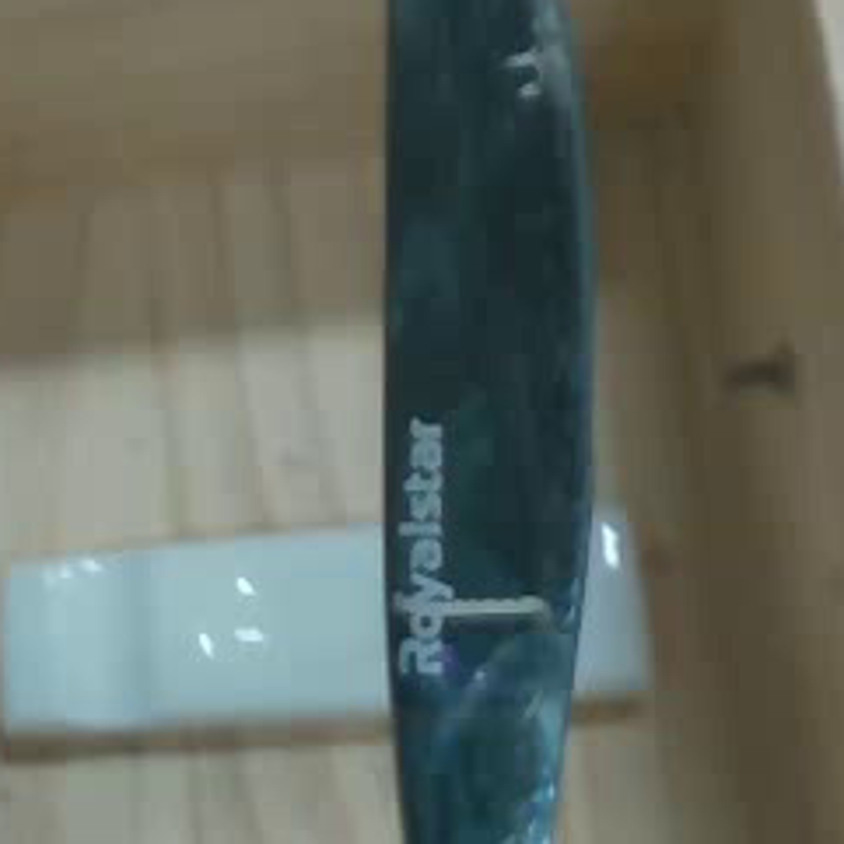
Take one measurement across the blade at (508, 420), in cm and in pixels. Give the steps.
Actual size ≈ 1.7 cm
Edges: (386, 420), (586, 420)
Size in the image = 586 − 386 = 200 px
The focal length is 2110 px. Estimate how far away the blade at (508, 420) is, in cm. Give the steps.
Distance = focal length × actual size ÷ size in the image = 2110 × 1.7 ÷ 200 = 17.9 cm
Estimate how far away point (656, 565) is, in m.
0.38
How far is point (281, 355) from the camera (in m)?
0.40
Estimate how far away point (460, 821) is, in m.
0.18
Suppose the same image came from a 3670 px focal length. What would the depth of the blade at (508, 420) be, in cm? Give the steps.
Distance = focal length × actual size ÷ size in the image = 3670 × 1.7 ÷ 200 = 31.2 cm
